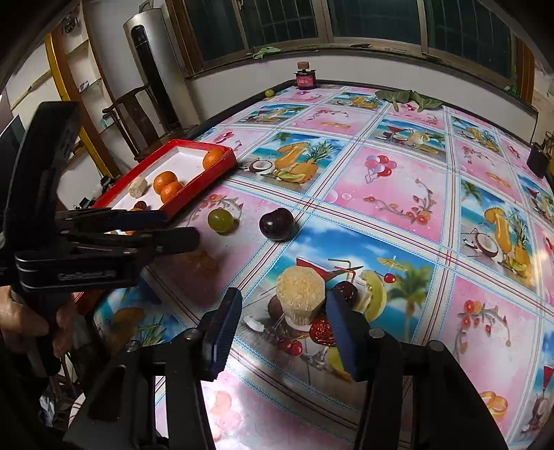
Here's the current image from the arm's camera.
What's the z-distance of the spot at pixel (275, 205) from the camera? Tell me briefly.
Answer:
Approximately 222 mm.
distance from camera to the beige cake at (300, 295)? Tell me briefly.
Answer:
About 119 mm from the camera.
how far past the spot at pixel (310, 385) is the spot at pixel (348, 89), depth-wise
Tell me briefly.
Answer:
Around 362 mm deeper.
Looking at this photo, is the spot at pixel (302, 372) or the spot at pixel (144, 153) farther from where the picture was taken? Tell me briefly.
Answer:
The spot at pixel (144, 153) lies farther out.
